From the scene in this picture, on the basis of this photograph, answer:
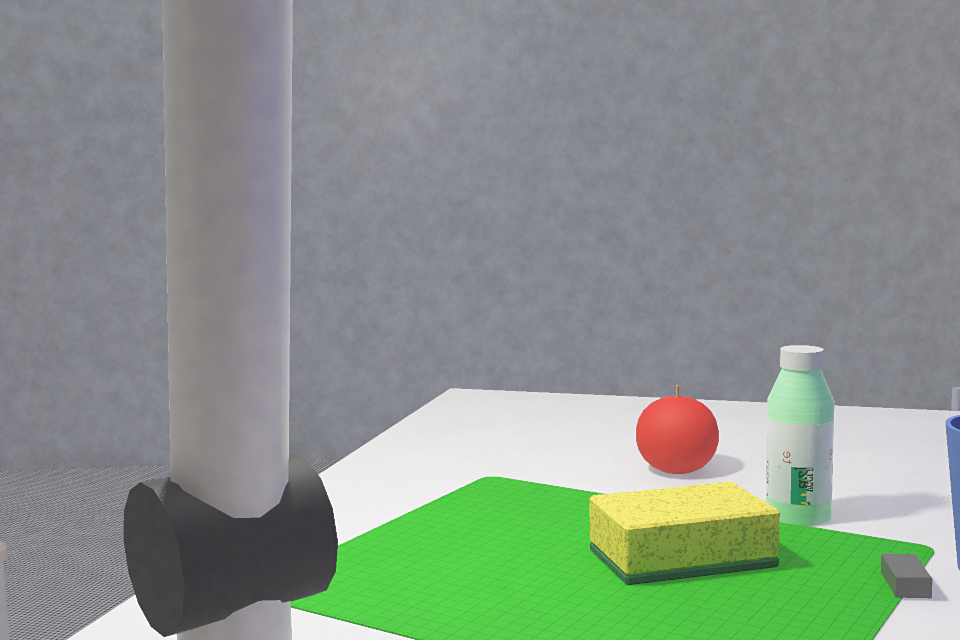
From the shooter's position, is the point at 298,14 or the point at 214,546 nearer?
the point at 214,546

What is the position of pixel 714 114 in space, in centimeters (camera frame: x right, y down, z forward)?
(82.3, -72.2, 414.8)

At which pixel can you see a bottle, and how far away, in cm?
[800, 439], 83.9 cm

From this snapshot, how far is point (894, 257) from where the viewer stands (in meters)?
4.263

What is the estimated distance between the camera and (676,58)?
13.486ft

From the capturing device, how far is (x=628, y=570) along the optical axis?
741mm

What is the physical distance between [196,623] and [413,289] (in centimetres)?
369.7

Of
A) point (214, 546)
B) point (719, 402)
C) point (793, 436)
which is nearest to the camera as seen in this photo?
point (214, 546)

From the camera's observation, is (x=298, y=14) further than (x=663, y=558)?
Yes

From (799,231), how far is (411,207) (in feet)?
4.557

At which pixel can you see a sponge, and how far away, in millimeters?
(683, 532), 746 millimeters

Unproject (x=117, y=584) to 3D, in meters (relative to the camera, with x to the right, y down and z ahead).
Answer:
(-0.951, 0.694, 3.098)

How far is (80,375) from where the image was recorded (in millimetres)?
4162

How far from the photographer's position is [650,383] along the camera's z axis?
4.284 meters

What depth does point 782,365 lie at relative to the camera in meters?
0.851

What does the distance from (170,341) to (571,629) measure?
0.311 m

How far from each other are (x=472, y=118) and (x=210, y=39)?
3.703 meters

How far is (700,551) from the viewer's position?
29.56 inches

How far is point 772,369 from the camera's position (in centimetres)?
430.1
